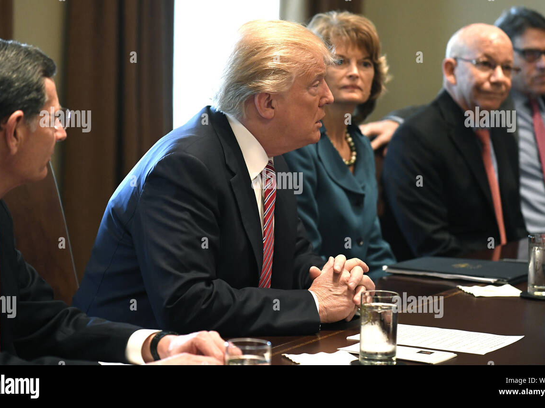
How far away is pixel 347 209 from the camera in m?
2.89

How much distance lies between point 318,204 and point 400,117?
4.76 feet

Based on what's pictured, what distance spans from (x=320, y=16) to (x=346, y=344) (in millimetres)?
2061

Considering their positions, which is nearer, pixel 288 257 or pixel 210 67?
pixel 288 257

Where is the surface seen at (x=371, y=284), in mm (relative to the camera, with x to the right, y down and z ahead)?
(260, 212, 1875)

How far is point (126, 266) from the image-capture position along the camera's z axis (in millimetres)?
1871

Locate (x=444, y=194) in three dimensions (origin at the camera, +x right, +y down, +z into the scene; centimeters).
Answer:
(82, -5, 340)

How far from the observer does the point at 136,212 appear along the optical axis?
5.91 feet

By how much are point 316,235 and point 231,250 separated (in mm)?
945

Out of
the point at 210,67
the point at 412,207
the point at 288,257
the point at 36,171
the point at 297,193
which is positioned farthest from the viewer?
the point at 210,67

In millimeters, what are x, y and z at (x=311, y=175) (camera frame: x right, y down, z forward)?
(154, -114, 2831)

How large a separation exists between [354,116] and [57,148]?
1.40 meters

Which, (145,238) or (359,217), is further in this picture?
(359,217)

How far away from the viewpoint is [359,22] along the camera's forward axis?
10.3 feet

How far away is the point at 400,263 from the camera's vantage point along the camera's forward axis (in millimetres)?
2452

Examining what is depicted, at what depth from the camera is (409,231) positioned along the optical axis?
130 inches

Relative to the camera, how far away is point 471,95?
11.9ft

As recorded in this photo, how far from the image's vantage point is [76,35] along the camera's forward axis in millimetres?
3221

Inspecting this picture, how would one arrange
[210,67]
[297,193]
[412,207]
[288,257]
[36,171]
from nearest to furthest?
[36,171]
[288,257]
[297,193]
[412,207]
[210,67]

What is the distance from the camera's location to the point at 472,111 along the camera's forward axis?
3650mm

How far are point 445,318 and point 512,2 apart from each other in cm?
447

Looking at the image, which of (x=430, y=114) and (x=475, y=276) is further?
(x=430, y=114)

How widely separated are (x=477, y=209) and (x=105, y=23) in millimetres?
1947
